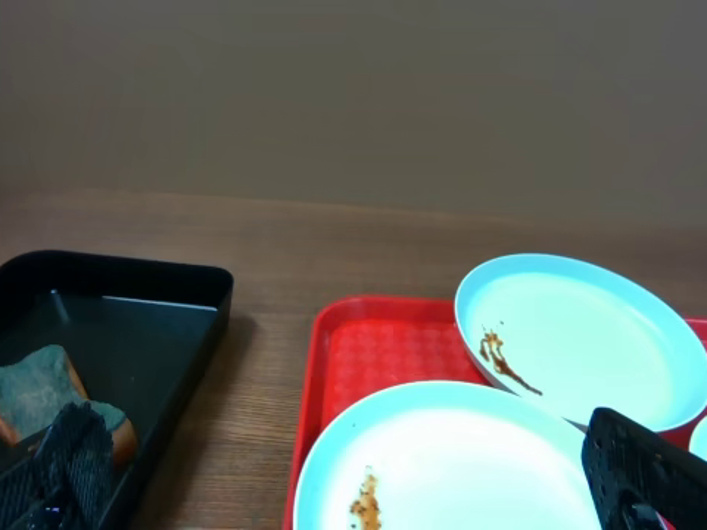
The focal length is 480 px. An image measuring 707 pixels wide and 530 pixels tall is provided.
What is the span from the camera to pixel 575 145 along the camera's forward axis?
0.574 m

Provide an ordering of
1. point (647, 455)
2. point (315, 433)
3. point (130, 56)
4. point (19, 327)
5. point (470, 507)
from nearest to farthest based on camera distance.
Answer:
point (647, 455), point (470, 507), point (315, 433), point (19, 327), point (130, 56)

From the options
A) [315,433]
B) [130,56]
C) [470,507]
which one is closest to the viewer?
[470,507]

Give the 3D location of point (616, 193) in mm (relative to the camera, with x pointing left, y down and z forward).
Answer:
(-331, -90, 603)

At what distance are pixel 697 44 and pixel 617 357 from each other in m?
0.378

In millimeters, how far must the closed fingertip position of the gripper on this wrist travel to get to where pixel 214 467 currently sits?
214

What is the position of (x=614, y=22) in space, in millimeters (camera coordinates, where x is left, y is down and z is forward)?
(-277, -257, 506)

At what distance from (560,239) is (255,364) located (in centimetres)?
40.2

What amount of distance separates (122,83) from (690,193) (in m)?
0.702

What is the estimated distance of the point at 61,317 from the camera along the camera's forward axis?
1.241 feet

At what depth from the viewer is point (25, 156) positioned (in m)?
0.593

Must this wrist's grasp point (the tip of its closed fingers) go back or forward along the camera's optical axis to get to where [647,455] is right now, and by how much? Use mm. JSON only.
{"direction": "back", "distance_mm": 20}

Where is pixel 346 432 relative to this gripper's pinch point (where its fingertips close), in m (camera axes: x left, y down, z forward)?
(0.002, 0.066, 0.192)

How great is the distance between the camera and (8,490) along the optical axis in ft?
0.222

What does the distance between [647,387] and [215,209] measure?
474 millimetres

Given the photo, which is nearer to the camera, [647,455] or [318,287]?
[647,455]

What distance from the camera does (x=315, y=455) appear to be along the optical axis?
26.5 cm

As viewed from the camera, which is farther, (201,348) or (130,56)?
(130,56)

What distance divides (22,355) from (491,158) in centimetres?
51.3

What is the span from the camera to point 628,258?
0.541m

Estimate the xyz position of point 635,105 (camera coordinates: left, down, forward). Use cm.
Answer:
(-32.3, -18.3, 54.9)

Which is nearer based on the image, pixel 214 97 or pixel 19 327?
pixel 19 327

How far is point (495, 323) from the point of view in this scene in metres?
0.391

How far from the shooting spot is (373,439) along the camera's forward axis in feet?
0.959

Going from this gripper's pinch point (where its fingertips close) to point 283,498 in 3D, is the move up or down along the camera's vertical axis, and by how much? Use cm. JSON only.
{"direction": "down", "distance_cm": 9.5}

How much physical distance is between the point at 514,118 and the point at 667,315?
28.4 centimetres

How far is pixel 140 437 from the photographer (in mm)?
286
